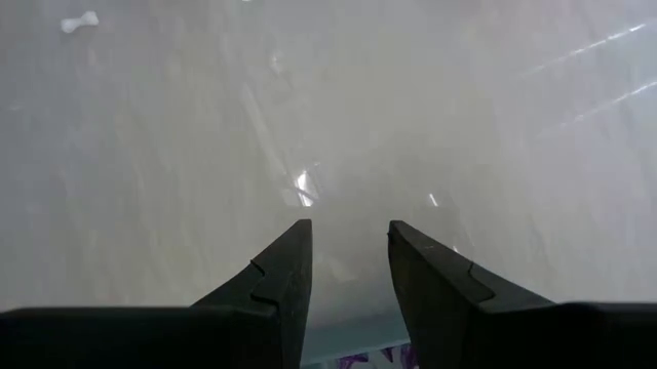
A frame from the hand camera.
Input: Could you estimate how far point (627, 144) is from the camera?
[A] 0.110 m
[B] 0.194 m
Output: B
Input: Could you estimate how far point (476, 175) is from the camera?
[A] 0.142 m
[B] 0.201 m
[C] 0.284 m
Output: B
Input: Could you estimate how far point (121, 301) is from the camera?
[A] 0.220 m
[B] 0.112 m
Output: A
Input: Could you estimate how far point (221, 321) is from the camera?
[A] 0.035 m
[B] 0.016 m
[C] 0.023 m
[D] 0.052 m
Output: A
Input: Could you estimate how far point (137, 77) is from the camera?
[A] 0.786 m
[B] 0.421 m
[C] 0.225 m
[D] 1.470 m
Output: C
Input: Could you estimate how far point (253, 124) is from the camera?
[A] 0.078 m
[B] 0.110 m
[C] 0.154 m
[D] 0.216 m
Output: D
